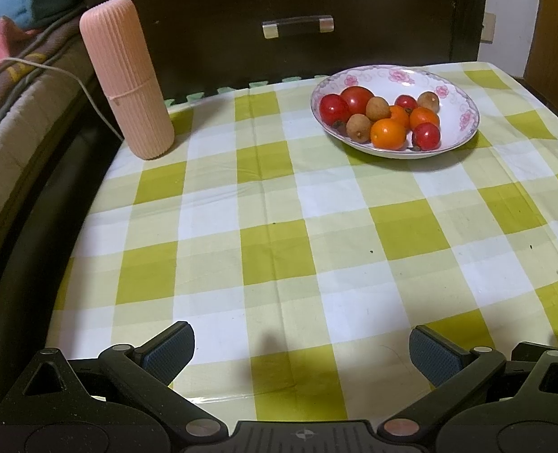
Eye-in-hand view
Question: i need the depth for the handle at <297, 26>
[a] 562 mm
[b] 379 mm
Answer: [b] 379 mm

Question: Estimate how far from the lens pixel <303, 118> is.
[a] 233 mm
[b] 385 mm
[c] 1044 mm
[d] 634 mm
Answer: [b] 385 mm

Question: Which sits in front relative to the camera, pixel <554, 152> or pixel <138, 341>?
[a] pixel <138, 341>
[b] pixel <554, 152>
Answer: [a] pixel <138, 341>

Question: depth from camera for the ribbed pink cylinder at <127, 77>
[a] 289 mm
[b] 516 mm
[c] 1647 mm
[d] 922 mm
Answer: [a] 289 mm

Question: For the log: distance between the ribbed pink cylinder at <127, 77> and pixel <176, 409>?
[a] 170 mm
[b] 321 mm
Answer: [b] 321 mm

